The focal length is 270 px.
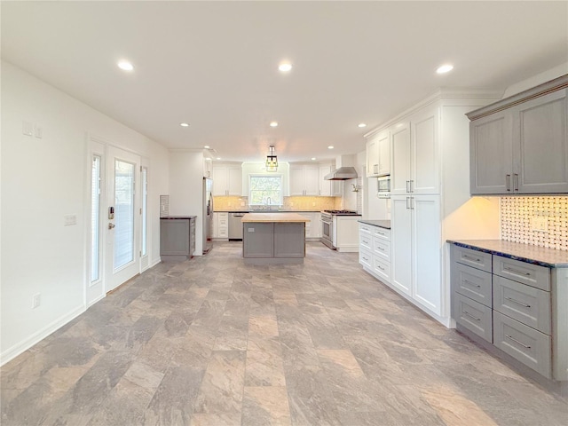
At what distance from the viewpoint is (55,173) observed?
2.75 metres

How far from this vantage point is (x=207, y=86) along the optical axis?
272cm

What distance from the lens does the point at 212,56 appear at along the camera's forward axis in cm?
215

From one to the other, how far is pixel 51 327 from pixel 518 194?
14.9 feet

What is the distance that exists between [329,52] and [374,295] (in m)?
3.06

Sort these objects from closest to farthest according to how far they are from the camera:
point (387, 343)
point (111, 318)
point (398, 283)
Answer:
point (387, 343) < point (111, 318) < point (398, 283)

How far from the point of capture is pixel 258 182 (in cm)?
892

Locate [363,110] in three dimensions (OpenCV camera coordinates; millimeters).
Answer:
(1043, -1346, 3496)

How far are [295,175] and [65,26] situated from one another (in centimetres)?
718

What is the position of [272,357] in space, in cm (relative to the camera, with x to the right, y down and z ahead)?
(-10, 121, 223)

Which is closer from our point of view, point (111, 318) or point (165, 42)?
point (165, 42)

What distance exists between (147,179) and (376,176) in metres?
4.19

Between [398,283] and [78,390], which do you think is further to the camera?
[398,283]

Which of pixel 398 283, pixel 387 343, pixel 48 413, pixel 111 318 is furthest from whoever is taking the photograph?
pixel 398 283

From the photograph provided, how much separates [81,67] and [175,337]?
8.46ft

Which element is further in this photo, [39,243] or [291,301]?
[291,301]

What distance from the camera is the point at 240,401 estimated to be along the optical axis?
1731 millimetres

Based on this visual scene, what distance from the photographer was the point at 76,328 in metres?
2.75

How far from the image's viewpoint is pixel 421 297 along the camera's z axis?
3170mm

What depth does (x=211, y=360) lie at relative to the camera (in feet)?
7.16

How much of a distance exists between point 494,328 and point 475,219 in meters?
1.11

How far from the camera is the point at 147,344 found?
242cm

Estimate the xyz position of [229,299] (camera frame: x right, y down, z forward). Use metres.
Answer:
(-0.73, 1.16, 3.56)
